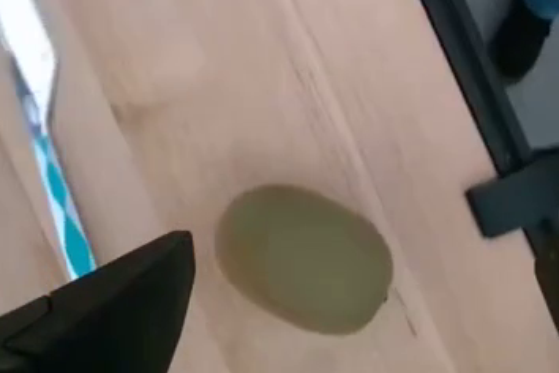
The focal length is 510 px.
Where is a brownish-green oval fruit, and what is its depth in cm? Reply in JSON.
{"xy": [305, 259], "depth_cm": 18.0}
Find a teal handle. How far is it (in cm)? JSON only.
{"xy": [59, 203], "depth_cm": 21.0}
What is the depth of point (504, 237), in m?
0.240
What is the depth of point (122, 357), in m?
0.076
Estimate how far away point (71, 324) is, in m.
0.066
